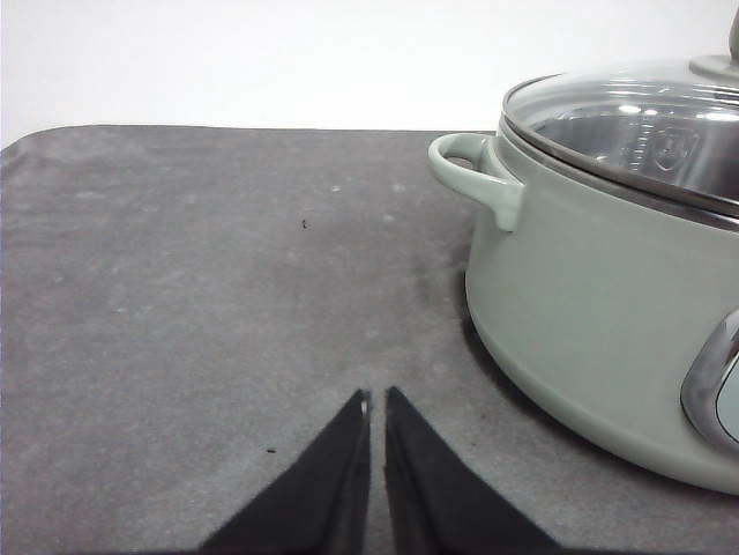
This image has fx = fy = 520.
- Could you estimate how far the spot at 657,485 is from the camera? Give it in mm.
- Its depth is about 249mm.
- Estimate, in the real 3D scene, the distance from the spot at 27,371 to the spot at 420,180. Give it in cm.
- I'd say 39.9cm.
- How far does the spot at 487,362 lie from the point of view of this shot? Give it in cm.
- Roughly 32.0cm.
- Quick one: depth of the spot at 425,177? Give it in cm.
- Its depth is about 58.1cm.
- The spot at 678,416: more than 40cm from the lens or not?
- no
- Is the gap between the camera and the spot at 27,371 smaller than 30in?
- yes
